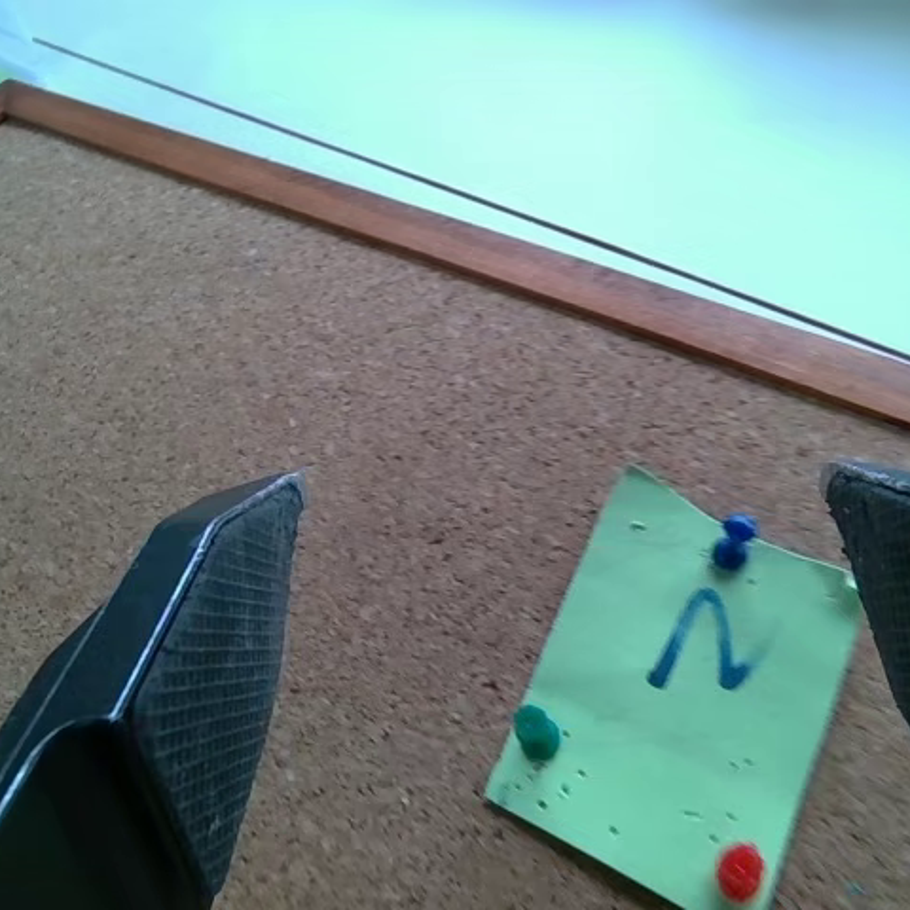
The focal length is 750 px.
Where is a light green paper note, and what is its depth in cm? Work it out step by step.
Pixel: (685, 768)
Edges: (548, 642), (816, 753)
Apparent size = sqrt((816 - 548)**2 + (753 - 642)**2) = 290 px
Physical size ~ 5.3 cm
Distance from the camera = focal length * physical size / apparent size = 750 * 5.3 / 290 = 13.7 cm
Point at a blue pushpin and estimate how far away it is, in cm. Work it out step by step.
Pixel: (730, 550)
Edges: (724, 570), (746, 513)
Apparent size = sqrt((746 - 724)**2 + (570 - 513)**2) = 61 px
Physical size ~ 1.3 cm
Distance from the camera = focal length * physical size / apparent size = 750 * 1.3 / 61 = 16.0 cm
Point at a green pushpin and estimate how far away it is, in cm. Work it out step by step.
Pixel: (537, 730)
Edges: (516, 715), (554, 753)
Apparent size = sqrt((554 - 516)**2 + (753 - 715)**2) = 54 px
Physical size ~ 1.0 cm
Distance from the camera = focal length * physical size / apparent size = 750 * 1.0 / 54 = 13.9 cm
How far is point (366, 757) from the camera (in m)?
0.14
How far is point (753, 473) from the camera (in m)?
0.17
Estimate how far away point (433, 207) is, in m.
0.23
